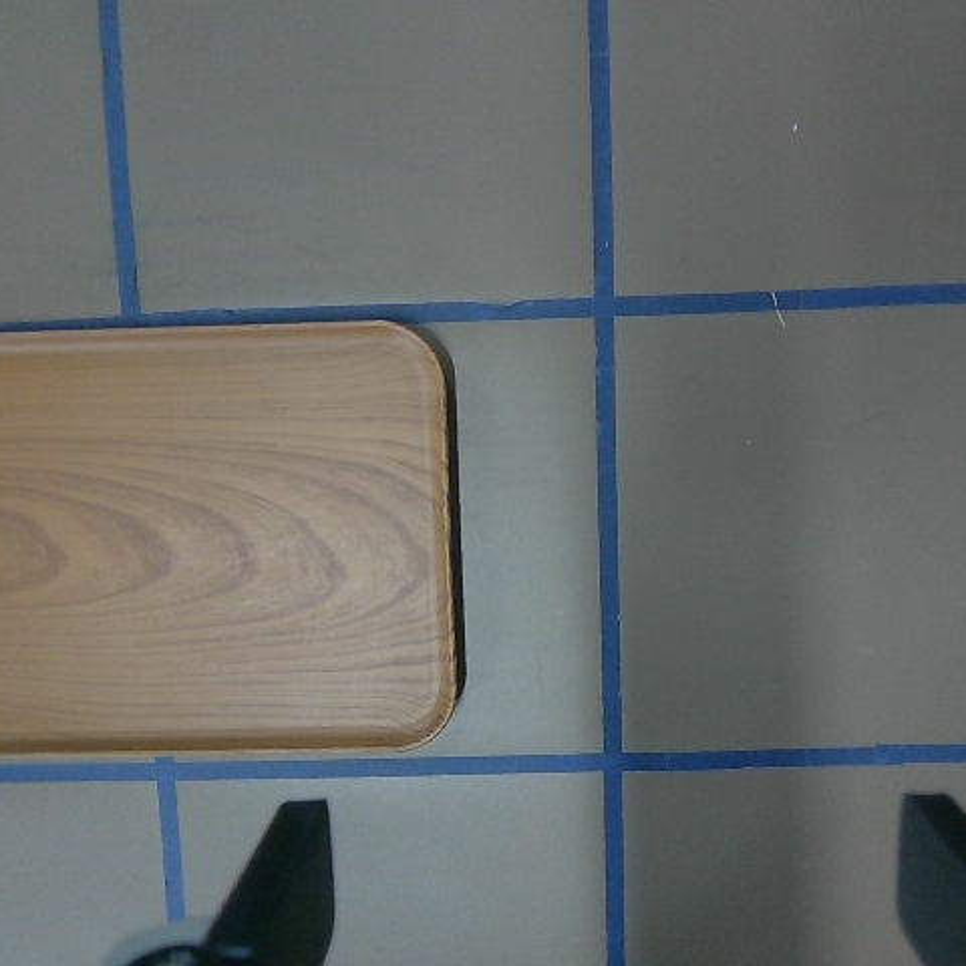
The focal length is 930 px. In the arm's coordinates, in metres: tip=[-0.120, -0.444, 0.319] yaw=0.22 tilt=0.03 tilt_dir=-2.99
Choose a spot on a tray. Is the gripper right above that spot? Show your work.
Tray: pixel (172, 538)
Spot straight below the gripper: (578, 530)
Gap right in the picture ≈ -0.216 m
Gap up in the picture ≈ -0.002 m
Picture right, in the arm's axes = (cos(yaw), sin(yaw)) = (cos(0.22), sin(0.22)) = (0.976, 0.218)
Picture up, in the arm's axes = (-sin(yaw), cos(yaw)) = (-0.218, 0.976)
Move = gap right * picture right + gap up * picture up = -0.216 * (0.976, 0.218) + (-0.002) * (-0.218, 0.976) = (-0.210, -0.049) m
Target = tip + move = (-0.120, -0.444) + (-0.210, -0.049) = (-0.330, -0.493) m
Distance to move = sqrt((-0.210)^2 + (-0.049)^2) = 0.216 m
Lined up (within 0.02 m)? 0.216 >= 0.02, so no
